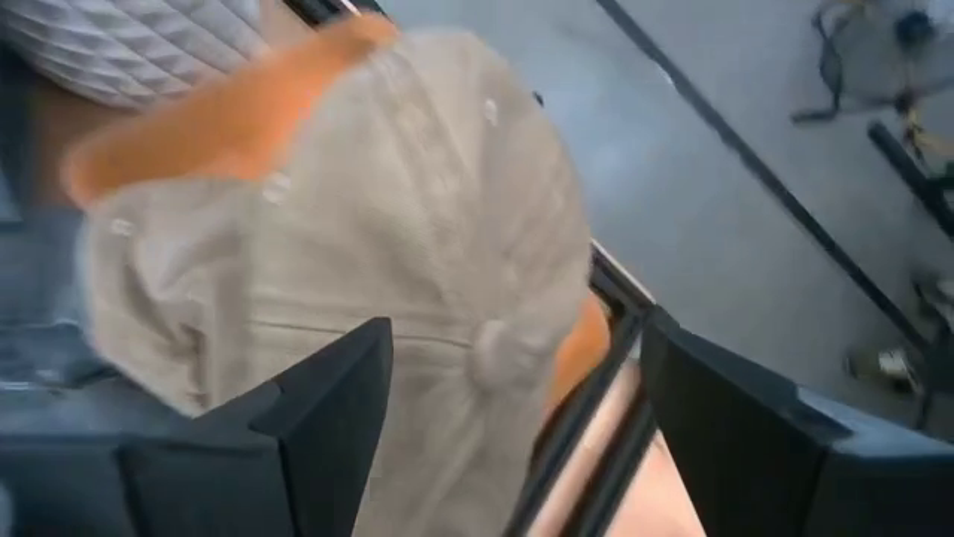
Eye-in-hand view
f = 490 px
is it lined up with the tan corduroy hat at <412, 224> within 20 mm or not no
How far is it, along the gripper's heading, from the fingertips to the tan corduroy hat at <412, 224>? Roughly 1.3 in ahead of the tips.
